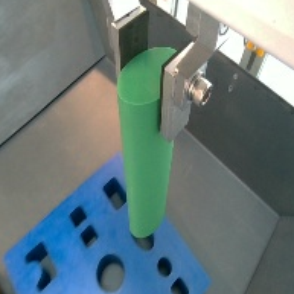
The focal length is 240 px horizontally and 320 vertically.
viewer distance to pixel (140, 154): 157 millimetres.
est. distance pixel (282, 257) to the rod located at (143, 154): 359 millimetres.
pixel (233, 224) ↔ pixel (140, 154) distance: 352 millimetres.
